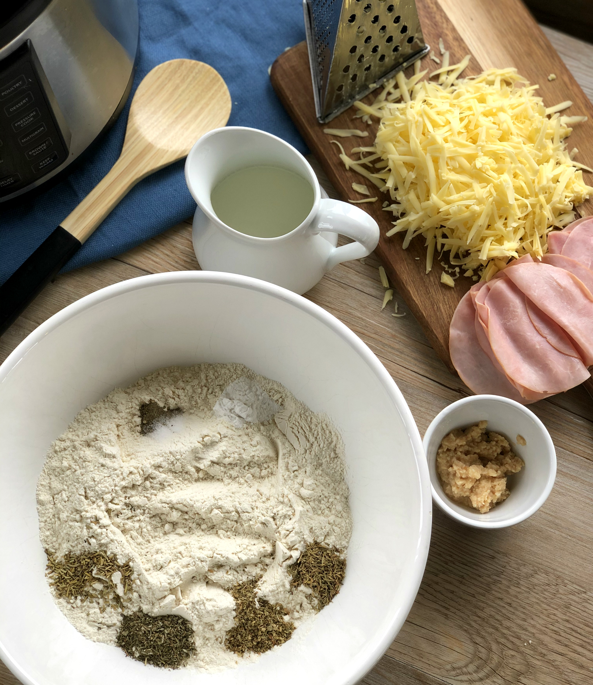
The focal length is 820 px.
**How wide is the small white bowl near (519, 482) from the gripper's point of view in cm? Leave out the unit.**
7.8

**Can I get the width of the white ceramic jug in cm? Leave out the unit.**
11.1

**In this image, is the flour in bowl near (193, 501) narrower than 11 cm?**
no

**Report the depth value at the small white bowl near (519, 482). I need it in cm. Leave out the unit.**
50.5

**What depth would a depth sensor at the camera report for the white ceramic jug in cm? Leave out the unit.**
48.5

